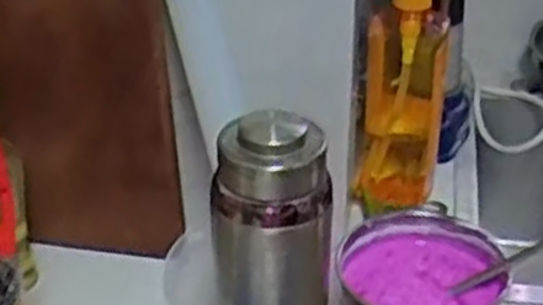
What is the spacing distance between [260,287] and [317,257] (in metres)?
0.050

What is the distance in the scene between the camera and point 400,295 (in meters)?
0.734

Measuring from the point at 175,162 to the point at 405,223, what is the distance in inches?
7.93

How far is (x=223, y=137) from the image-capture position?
0.588 m

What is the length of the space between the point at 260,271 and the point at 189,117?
0.208 meters

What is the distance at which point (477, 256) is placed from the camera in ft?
2.552

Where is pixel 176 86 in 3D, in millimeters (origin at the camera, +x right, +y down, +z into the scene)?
(-75, -53, 751)

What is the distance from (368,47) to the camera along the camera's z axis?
2.867 ft

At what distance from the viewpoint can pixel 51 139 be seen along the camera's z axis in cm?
77.7

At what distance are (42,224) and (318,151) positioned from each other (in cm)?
33.4

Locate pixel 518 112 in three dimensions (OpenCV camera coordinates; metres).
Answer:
(0.303, -0.049, 1.107)

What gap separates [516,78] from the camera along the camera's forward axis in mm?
1165

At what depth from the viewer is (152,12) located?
2.270 ft

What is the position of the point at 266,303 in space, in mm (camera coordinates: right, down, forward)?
(-3, 102, 624)

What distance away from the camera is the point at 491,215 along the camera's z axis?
127.6 cm

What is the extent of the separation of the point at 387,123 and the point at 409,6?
13.9 centimetres

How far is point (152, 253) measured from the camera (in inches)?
33.07

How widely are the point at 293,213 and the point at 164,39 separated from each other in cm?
20.0
